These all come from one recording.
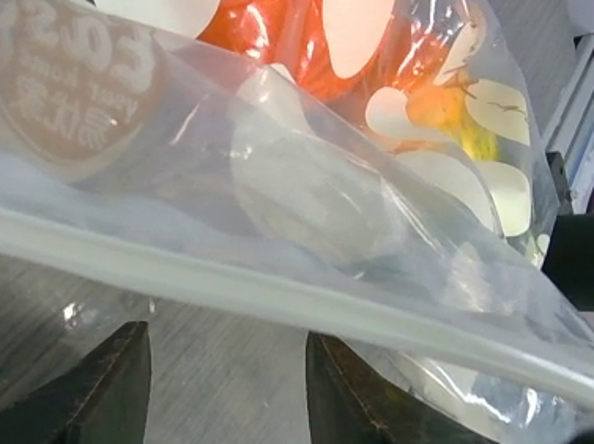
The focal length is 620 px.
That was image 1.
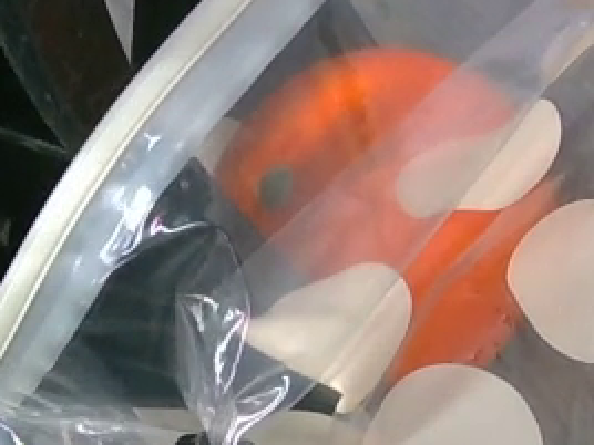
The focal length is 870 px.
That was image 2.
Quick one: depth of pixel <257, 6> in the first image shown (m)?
About 0.131 m.
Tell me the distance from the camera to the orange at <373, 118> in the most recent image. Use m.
About 0.148 m.
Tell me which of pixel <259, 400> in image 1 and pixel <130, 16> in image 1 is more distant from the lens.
Pixel <259, 400> in image 1.
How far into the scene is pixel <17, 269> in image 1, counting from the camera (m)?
About 0.139 m.
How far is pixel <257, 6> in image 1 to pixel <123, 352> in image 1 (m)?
About 0.075 m.
